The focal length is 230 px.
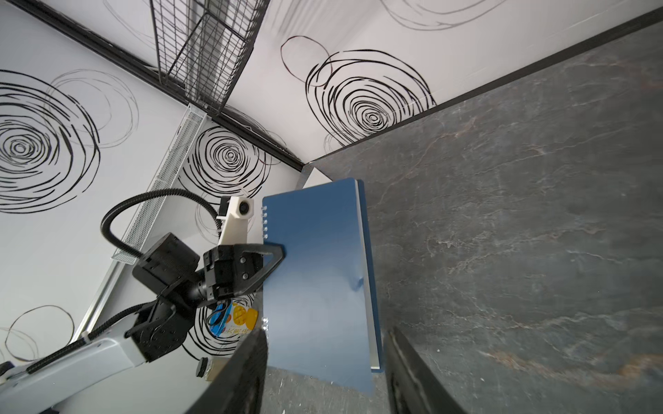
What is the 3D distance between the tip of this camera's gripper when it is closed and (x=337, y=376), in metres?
0.200

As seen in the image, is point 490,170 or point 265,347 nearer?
point 265,347

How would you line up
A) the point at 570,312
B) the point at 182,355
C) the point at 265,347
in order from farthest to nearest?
the point at 182,355 → the point at 570,312 → the point at 265,347

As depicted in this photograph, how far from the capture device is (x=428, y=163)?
1.261ft

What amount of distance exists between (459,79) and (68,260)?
3.207 feet

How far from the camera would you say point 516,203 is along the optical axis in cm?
25.8

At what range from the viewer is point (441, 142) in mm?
379

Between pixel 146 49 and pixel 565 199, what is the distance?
90.0cm

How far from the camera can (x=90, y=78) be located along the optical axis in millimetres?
638

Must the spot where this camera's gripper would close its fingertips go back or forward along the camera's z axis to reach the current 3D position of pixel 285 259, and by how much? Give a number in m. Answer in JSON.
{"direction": "forward", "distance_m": 0.210}

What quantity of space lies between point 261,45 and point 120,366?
0.582 m

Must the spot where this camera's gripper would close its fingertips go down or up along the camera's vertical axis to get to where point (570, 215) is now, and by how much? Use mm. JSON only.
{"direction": "up", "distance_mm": 42}

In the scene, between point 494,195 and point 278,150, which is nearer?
point 494,195

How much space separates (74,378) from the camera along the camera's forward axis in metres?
0.316

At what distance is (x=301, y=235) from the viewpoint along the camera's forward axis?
0.297 meters

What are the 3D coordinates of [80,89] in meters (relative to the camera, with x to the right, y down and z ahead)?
(-0.664, -0.294, 0.628)

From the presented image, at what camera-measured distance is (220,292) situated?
0.312 m

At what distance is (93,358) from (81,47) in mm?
761

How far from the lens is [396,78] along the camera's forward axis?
0.443 metres

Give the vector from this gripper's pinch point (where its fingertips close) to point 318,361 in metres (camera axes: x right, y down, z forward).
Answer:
(-0.008, 0.115, 0.171)

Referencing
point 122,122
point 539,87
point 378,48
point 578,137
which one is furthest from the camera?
point 122,122

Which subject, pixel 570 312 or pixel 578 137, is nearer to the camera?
pixel 570 312

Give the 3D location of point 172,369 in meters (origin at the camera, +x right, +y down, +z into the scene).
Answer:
(-0.464, 0.467, 0.706)

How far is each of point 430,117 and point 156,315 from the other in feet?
1.769

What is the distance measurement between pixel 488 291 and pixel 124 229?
0.848 metres

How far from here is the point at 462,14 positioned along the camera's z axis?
1.028 feet

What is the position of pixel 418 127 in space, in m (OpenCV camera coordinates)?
(0.178, -0.138, 0.438)
